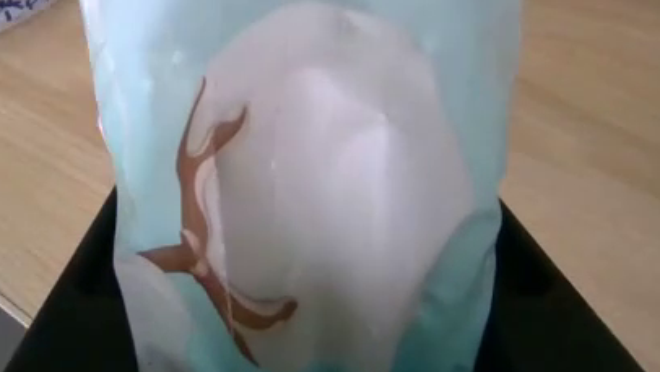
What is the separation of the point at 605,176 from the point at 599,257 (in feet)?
0.143

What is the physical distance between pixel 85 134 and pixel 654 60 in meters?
0.315

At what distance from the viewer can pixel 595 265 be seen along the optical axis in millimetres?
253

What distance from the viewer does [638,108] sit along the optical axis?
11.63 inches

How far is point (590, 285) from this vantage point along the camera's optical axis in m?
0.248

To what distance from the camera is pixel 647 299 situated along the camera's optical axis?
24.5 centimetres

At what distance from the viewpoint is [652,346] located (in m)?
0.236

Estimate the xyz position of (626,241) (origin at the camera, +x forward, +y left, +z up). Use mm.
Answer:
(258, -130, -24)

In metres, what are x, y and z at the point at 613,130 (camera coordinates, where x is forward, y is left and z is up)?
(0.288, -0.141, 0.028)

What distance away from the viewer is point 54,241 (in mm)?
253

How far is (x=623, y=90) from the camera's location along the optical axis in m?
0.302

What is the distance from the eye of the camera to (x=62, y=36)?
323 millimetres

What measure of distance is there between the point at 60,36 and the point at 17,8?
0.032 metres

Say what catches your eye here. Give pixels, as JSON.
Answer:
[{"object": "pack", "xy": [301, 176]}]

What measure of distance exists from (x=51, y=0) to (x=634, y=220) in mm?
362
